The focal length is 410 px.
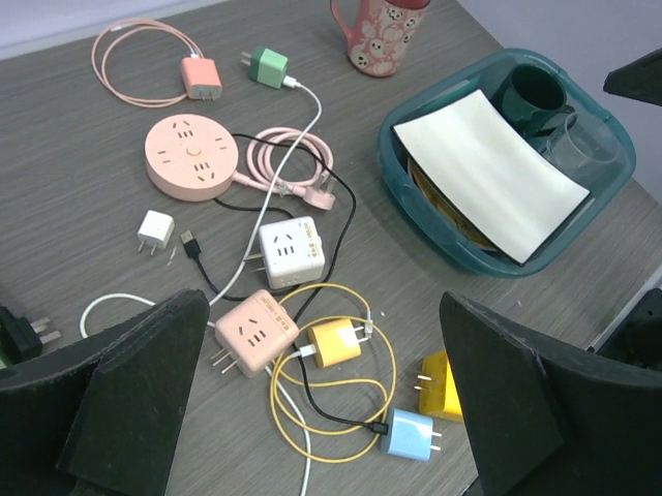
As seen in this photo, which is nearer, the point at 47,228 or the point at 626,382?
the point at 626,382

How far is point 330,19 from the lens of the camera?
0.650 meters

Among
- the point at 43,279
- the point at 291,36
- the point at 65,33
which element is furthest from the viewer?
the point at 291,36

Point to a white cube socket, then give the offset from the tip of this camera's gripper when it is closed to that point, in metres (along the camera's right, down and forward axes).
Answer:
(293, 251), offset (-0.035, -0.017, 0.255)

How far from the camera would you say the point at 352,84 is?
0.601 metres

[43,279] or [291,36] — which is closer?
[43,279]

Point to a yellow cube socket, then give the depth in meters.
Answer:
(443,388), 0.388 meters

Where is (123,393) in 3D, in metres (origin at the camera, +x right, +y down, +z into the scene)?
(-0.046, 0.032, 0.090)

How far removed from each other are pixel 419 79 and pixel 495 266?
36.2cm

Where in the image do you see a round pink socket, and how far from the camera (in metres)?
[190,157], 0.450 metres

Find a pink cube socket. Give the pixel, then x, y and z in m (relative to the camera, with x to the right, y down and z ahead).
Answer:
[253,331], at (-0.070, 0.072, 0.362)

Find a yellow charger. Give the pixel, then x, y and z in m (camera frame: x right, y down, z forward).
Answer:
(335, 342), at (0.004, 0.093, 0.409)

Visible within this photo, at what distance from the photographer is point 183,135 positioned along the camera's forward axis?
459 mm

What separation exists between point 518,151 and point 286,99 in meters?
0.328

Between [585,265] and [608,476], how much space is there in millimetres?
590

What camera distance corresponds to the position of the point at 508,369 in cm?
9.5

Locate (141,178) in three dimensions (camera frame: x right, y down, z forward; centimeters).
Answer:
(-21.9, -8.3, 46.2)

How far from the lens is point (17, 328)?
34.3cm

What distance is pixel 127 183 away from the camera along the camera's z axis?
45.6 cm

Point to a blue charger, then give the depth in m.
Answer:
(409,434), 0.390 m

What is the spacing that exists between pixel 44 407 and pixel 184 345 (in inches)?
2.50

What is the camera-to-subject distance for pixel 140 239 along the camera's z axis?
1.393 ft

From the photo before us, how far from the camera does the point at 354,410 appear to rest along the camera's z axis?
0.414 meters
